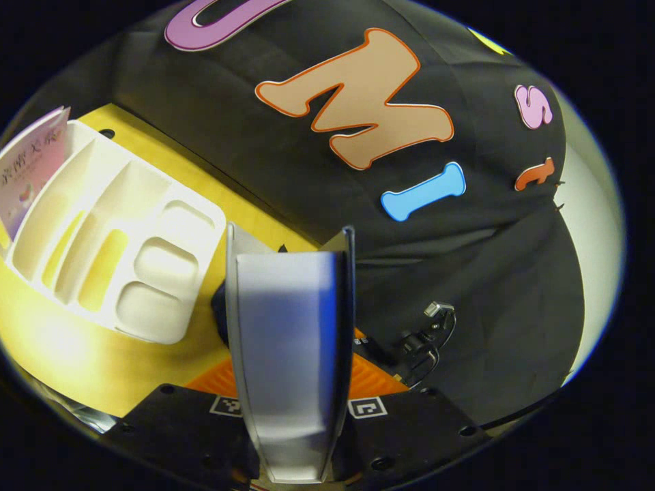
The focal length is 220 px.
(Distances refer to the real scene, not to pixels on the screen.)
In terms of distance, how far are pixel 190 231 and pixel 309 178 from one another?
1.096 ft

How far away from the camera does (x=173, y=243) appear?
249 mm

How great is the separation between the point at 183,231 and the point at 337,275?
0.289 metres

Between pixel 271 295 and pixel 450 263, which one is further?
pixel 450 263

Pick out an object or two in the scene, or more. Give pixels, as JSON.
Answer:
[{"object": "pale wall", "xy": [593, 225]}]

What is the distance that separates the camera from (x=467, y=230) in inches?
22.43

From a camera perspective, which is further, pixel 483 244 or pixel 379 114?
pixel 483 244

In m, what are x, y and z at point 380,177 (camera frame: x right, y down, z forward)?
(0.129, -0.182, 0.487)

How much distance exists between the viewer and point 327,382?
6.4cm

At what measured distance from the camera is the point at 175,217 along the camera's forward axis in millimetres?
258

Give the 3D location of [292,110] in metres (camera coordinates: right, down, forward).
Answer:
(-0.056, -0.290, 0.333)

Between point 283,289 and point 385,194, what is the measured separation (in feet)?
1.682

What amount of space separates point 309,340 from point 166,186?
31.9cm

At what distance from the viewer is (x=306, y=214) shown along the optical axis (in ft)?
2.034

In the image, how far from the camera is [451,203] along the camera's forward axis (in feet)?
1.666

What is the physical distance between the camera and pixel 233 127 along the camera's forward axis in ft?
1.218

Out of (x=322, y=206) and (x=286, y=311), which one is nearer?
(x=286, y=311)

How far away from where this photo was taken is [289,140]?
0.414m
